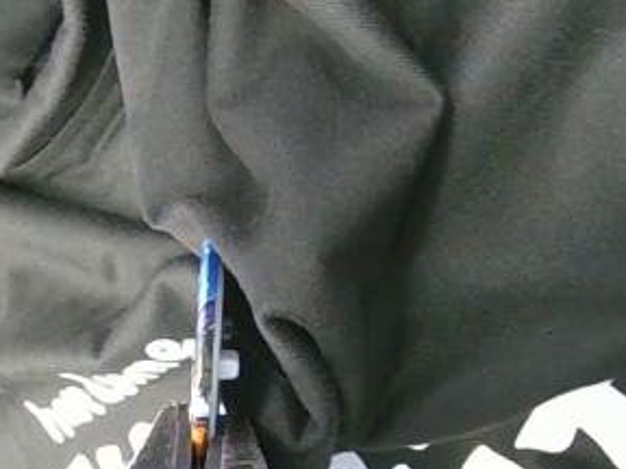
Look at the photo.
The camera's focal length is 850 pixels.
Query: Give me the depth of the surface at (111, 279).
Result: 8 in.
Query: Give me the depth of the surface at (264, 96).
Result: 6 in.
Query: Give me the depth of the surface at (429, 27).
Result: 5 in.
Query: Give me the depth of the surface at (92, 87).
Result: 7 in.
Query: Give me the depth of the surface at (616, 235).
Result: 5 in.
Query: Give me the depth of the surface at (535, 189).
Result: 5 in.
